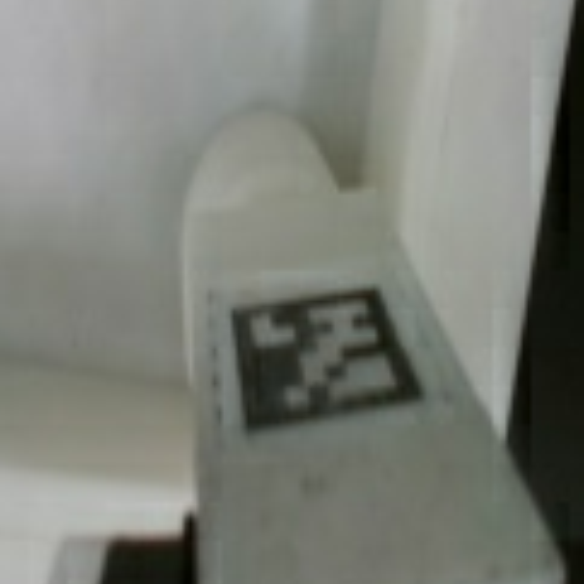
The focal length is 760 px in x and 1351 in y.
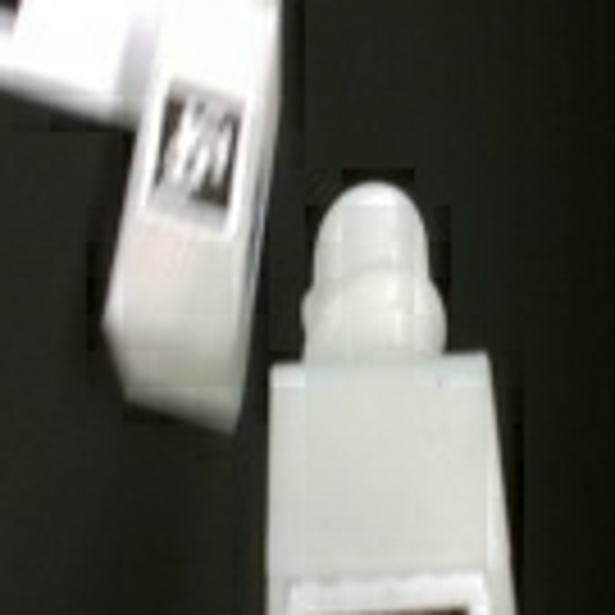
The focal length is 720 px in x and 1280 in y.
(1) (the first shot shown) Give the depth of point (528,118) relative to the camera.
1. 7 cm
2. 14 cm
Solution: 2
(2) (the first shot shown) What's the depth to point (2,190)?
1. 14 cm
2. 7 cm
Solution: 1
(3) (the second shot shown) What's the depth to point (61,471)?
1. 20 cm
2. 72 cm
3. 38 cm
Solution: 1
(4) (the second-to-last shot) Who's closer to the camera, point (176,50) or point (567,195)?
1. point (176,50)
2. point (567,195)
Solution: 1
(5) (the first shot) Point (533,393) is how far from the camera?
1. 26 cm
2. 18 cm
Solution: 2
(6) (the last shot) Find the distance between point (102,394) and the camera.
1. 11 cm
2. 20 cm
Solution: 2
